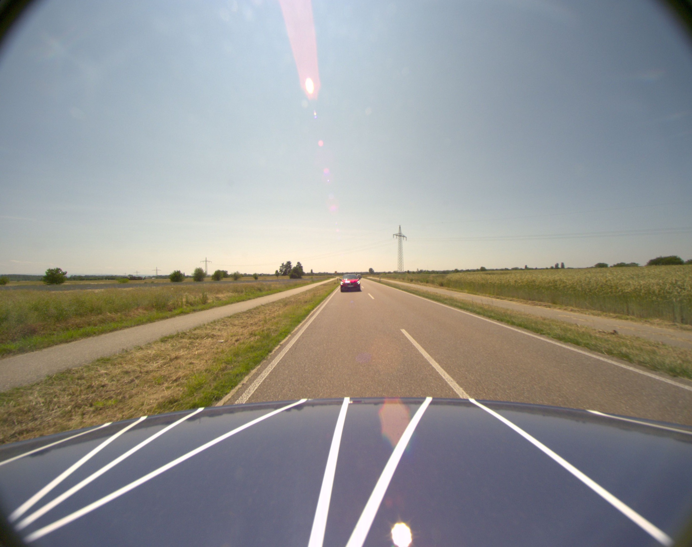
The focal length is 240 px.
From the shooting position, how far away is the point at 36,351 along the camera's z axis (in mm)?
6292

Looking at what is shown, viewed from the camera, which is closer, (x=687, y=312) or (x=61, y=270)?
(x=687, y=312)

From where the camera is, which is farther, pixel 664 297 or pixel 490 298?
pixel 490 298

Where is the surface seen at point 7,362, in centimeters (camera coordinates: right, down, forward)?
(-806, 205, 575)

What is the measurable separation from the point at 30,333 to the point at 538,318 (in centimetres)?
1686

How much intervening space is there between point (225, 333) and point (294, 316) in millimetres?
2513

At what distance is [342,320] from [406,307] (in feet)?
13.0

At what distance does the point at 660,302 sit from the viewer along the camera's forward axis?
8.94 metres

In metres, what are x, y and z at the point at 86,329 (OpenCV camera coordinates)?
(-9.08, 1.86, 8.47)

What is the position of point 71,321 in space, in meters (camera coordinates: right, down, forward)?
(-9.72, 1.59, 8.56)

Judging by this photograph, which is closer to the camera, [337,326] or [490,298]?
[337,326]

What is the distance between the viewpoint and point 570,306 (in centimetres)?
1220

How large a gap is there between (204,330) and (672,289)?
16.8 metres

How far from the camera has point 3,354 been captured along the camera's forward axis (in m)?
5.87

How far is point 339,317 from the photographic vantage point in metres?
9.42

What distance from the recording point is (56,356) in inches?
241

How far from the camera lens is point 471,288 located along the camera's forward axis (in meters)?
22.2

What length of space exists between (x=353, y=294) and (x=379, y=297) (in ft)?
11.6

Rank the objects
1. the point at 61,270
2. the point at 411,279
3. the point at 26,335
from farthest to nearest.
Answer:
the point at 61,270 > the point at 411,279 > the point at 26,335

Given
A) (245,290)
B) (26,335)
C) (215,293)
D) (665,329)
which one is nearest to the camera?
(26,335)

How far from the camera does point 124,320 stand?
9.78 metres

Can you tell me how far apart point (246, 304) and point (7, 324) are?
10.0m

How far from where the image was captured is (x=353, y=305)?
1292cm
